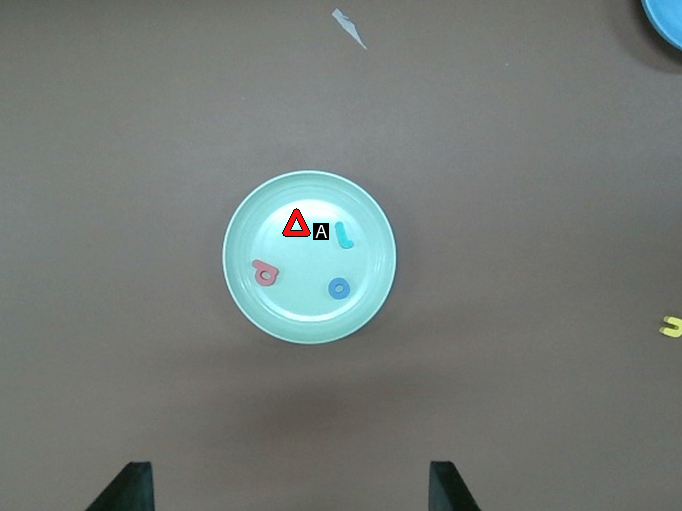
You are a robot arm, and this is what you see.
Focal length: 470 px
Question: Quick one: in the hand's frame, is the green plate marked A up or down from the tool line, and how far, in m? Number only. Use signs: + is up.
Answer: +0.112

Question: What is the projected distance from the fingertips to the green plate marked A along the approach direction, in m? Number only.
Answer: 0.394

